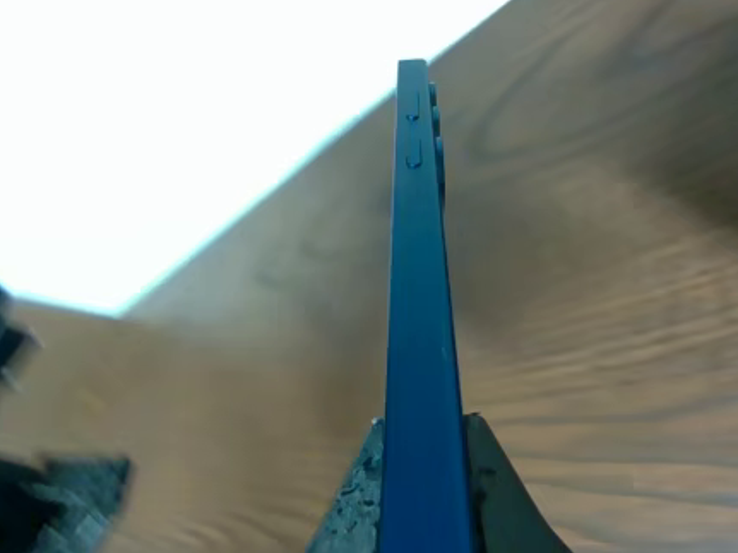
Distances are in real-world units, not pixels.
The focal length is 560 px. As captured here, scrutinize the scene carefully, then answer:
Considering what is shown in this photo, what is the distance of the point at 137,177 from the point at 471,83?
14.43 inches

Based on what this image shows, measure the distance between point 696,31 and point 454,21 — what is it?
171mm

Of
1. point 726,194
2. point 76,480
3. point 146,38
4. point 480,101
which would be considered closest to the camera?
point 76,480

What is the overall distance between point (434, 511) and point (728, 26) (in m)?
0.291

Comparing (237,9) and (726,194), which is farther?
(237,9)

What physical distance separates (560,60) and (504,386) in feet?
0.654

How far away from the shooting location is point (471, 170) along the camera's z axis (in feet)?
1.204

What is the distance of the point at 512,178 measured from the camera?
337mm

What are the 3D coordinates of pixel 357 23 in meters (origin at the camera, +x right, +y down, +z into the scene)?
(-0.008, -0.181, 0.394)

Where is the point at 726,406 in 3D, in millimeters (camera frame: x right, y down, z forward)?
(145, 53, 214)

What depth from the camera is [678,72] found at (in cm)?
26.7

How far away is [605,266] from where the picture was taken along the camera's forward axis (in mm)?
272

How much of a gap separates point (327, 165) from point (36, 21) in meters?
0.241

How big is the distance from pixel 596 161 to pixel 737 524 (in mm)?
182

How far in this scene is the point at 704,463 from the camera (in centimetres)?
21.5

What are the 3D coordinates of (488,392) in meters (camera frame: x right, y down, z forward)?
(0.068, 0.065, 0.310)

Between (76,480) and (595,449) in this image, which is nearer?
(76,480)

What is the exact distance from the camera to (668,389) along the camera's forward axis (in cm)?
23.3

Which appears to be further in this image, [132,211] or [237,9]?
[132,211]

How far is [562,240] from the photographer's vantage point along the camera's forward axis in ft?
0.974

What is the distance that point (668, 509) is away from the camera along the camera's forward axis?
8.70 inches

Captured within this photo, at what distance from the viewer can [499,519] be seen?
0.065m

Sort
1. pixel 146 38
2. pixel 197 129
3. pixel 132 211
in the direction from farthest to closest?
1. pixel 132 211
2. pixel 197 129
3. pixel 146 38
